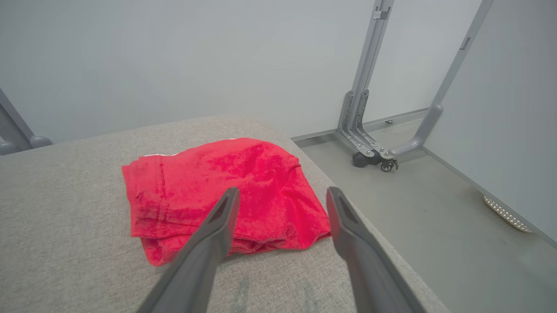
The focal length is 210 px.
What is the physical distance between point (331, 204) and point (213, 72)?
1.975 ft

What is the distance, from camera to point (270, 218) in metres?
0.17

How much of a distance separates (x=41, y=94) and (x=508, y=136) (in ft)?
3.76

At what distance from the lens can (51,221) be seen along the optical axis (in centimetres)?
19.1

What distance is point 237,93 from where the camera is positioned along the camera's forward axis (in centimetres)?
64.7

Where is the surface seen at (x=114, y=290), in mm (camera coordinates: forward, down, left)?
(149, 83, 116)

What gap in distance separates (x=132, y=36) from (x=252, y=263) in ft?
1.87

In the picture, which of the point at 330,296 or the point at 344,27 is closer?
the point at 330,296

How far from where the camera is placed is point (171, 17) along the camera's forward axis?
47.4 cm

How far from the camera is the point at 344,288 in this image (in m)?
0.16

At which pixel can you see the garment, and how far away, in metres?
[196,187], 0.161 metres

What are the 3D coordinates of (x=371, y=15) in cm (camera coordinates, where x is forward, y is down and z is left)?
(65.7, -49.8, -29.6)

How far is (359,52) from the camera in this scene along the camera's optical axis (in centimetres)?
72.5

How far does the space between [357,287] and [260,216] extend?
4.23 inches

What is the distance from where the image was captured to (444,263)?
0.54 meters

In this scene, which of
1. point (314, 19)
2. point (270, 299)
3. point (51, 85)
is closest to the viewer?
point (270, 299)

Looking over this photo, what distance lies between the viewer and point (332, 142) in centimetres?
98.6

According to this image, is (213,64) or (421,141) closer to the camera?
(213,64)
